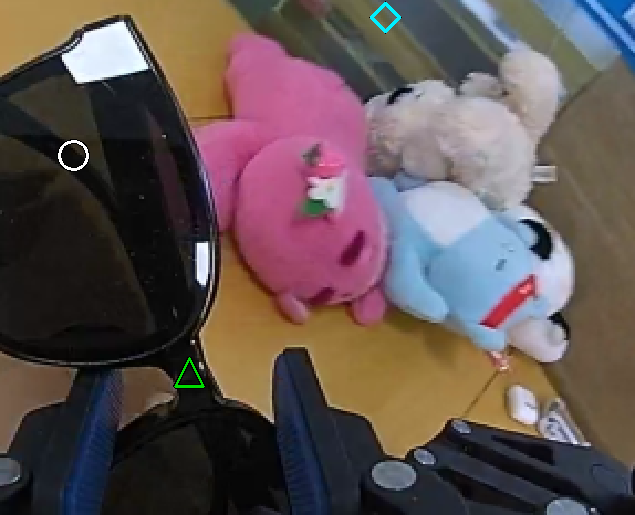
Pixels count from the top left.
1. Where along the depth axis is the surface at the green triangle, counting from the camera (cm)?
approx. 10.6 cm
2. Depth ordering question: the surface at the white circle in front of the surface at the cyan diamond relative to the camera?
yes
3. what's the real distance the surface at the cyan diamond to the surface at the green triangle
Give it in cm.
approx. 72.6 cm
